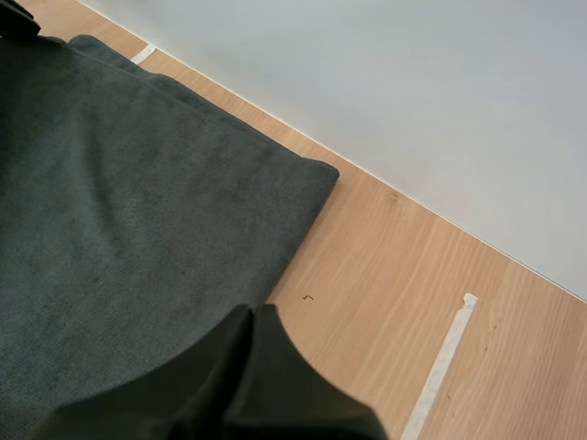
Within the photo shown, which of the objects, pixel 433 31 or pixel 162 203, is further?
pixel 162 203

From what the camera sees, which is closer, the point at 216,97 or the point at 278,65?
the point at 278,65

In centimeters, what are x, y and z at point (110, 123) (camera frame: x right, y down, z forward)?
(-19.4, -10.4, 36.7)

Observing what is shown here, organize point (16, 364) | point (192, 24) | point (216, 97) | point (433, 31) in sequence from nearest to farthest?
point (433, 31) → point (16, 364) → point (192, 24) → point (216, 97)

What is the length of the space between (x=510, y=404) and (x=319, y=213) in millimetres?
234

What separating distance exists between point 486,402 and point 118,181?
1.268ft

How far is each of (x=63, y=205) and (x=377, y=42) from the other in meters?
0.307

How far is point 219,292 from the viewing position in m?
0.311

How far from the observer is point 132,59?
0.412 meters

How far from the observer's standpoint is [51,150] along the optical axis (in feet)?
1.139

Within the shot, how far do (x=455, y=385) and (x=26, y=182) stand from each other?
1.412ft

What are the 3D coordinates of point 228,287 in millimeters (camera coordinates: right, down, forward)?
(-61, 57, 315)

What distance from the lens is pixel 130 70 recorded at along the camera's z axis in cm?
40.0

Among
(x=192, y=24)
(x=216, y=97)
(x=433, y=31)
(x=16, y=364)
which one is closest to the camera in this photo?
(x=433, y=31)

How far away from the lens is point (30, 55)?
381mm

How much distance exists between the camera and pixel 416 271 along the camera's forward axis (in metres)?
0.338

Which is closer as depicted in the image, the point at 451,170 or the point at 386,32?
the point at 386,32

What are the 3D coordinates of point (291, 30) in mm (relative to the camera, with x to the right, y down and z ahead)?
(-5, -159, 291)

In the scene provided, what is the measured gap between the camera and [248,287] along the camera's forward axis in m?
0.316

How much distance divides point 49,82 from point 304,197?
11.82 inches

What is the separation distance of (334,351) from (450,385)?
10.3 cm

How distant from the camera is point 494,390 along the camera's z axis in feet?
0.987

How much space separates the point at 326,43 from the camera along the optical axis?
0.923ft
